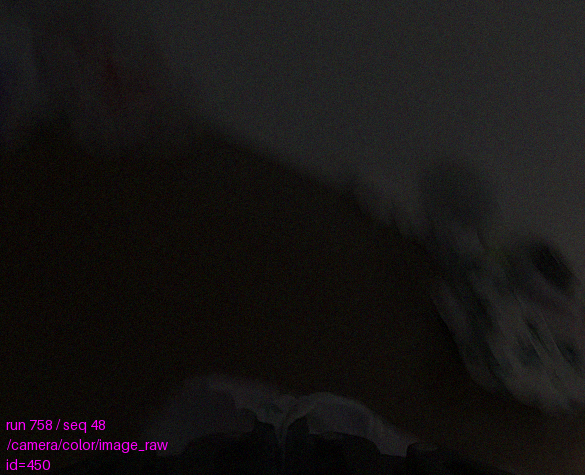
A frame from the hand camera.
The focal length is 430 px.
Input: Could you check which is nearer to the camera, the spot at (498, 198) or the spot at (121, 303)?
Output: The spot at (121, 303)
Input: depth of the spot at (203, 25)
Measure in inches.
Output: Roughly 22 inches
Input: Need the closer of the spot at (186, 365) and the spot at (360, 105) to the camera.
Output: The spot at (186, 365)
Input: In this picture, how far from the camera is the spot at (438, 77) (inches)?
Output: Roughly 21 inches
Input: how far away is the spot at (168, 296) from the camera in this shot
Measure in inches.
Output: Roughly 11 inches
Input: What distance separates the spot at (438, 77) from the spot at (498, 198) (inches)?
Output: Roughly 7 inches
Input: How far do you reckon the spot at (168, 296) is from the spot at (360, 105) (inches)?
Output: Roughly 16 inches
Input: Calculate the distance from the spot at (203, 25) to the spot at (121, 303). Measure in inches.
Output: Roughly 18 inches
